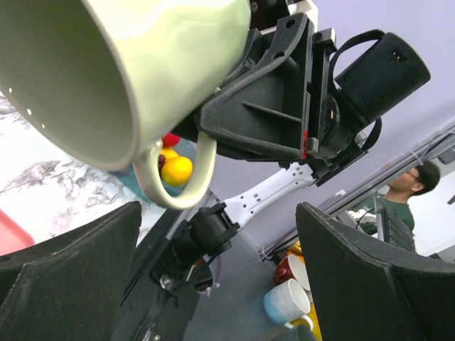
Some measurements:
Tell me the sideways offset of the handle at x=146, y=163 relative to the end effector.
Answer:
left by 2.6 centimeters
Do you know how far the fingertips are from the pale green ceramic mug?
Answer:
8.5 centimeters
how far do I still have to push forward to be even with the pink tray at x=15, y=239
Answer:
8.3 centimeters
Check whether the pink tray lies right of the TCP.
Answer:
no
